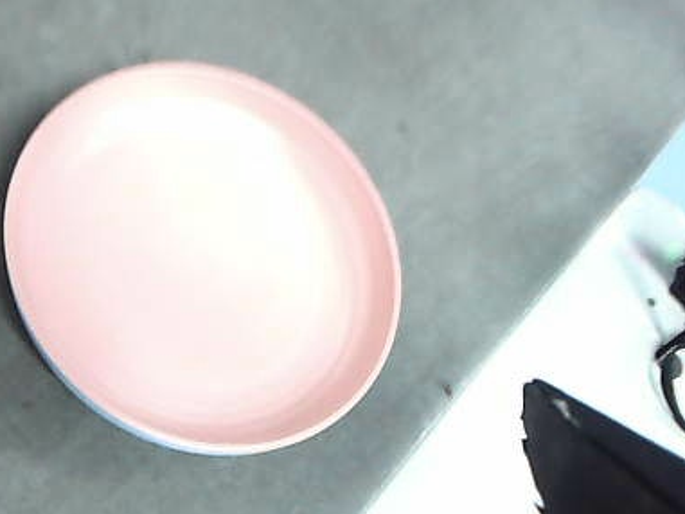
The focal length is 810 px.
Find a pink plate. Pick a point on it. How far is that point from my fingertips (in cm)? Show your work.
Where the fingertips would meet: at (228, 408), depth ≈ 12.3 cm
Pink plate: at (202, 257), depth ≈ 42.2 cm
Ahead = object depth - fingertip depth = 42.2 - 12.3 = 29.9 cm
Right of the fingertips ≈ -1.1 cm
Down from the fingertips ≈ -0.6 cm
Distance = √(ahead² + right² + down²) = √(29.9² + (-1.1)² + (-0.6)²) = 29.9 cm
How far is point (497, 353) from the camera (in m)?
0.463
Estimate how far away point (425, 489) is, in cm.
41.5
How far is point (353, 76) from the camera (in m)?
0.518
